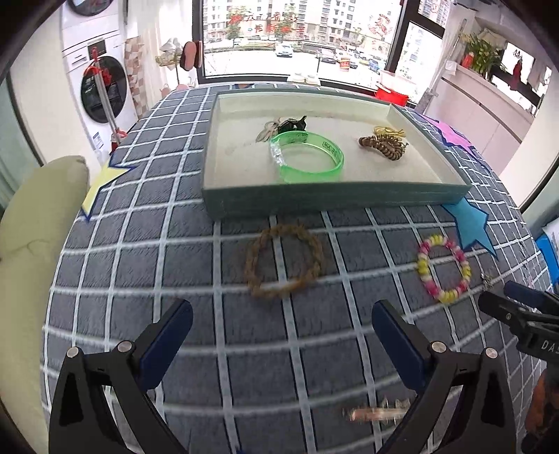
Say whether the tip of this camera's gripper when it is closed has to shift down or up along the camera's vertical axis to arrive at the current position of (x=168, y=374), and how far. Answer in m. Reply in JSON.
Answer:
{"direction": "down", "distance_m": 0.047}

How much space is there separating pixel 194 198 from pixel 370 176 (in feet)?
0.568

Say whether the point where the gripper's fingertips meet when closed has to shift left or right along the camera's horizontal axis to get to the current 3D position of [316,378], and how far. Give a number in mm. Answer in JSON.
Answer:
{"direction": "right", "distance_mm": 20}

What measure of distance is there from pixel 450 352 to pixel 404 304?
3.29 inches

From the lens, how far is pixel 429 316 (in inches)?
5.06

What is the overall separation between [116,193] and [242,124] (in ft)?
0.564

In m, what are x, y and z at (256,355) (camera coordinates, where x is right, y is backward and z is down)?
(-0.015, -0.111, 0.067)

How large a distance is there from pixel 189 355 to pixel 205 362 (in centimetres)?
1.1

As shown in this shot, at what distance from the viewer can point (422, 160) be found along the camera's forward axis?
0.810 ft

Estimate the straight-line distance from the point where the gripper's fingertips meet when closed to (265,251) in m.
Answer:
0.034

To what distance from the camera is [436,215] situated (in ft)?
0.620

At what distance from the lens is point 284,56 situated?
4.572ft

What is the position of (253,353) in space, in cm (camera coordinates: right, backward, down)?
(-1.6, -11.2, 6.7)

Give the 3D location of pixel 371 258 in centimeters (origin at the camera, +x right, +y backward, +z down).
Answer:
(6.8, -15.3, 1.5)

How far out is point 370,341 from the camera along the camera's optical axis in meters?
0.119

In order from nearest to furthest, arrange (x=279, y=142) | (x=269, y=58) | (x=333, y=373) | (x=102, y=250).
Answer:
(x=333, y=373) < (x=102, y=250) < (x=279, y=142) < (x=269, y=58)

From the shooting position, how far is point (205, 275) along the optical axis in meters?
0.136

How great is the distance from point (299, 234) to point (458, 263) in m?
0.163

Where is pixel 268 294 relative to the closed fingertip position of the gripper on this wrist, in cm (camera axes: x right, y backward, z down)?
(-0.8, -0.2, 0.0)

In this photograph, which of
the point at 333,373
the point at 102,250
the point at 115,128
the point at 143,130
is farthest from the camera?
the point at 115,128

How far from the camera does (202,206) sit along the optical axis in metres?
0.168

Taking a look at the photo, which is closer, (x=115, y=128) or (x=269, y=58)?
(x=115, y=128)

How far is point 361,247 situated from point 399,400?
11.9 cm

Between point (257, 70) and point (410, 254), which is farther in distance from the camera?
point (257, 70)

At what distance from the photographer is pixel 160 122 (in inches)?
9.81

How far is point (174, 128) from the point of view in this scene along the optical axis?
0.786 feet

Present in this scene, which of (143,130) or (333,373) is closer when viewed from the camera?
(333,373)
